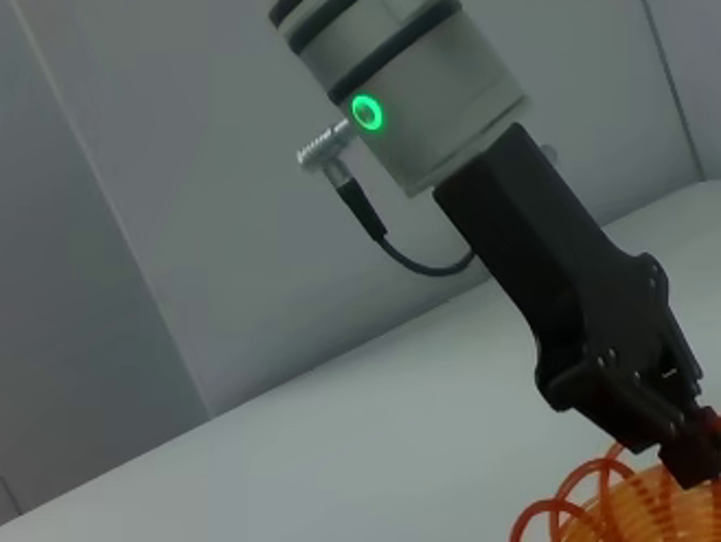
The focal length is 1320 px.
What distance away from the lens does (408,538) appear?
62.9 centimetres

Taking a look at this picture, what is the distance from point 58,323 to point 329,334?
0.374m

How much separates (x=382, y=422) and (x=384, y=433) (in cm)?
1.9

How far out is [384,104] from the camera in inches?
17.05

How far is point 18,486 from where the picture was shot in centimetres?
122.6

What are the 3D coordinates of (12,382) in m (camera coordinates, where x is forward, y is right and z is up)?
(1.204, -0.308, -0.099)

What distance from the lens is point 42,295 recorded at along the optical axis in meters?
1.194

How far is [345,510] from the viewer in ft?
2.245

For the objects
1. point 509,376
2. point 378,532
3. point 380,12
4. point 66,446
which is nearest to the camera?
point 380,12

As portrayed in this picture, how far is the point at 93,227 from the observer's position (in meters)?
1.181

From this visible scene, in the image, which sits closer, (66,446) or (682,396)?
(682,396)

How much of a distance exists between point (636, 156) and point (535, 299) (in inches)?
20.95

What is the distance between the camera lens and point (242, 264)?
2.943 feet

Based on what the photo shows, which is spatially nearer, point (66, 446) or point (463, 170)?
point (463, 170)

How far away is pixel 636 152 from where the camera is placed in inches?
37.64

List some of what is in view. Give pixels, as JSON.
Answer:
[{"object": "glowing green ring light", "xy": [367, 115]}]

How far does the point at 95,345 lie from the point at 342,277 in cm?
38.0

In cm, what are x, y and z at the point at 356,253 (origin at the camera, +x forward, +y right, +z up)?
(91.5, -0.3, 1.2)
